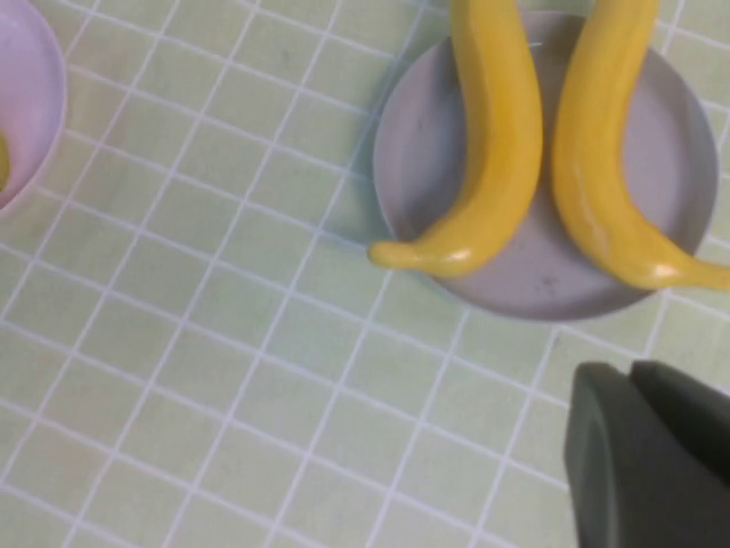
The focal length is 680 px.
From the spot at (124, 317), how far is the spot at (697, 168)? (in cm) 34.0 cm
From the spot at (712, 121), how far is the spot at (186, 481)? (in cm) 37.3 cm
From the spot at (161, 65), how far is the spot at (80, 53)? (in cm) 5.1 cm
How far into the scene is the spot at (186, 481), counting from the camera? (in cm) 37.3 cm
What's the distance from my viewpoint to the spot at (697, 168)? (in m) 0.400 m
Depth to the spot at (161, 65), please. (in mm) 429 mm
